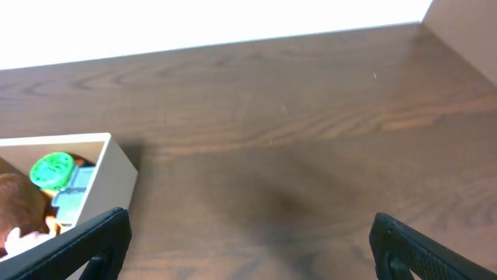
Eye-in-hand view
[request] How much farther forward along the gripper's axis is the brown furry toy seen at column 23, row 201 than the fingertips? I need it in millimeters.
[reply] 179 mm
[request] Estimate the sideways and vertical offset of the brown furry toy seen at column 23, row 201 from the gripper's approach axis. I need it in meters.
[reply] 0.280 m left, 0.130 m down
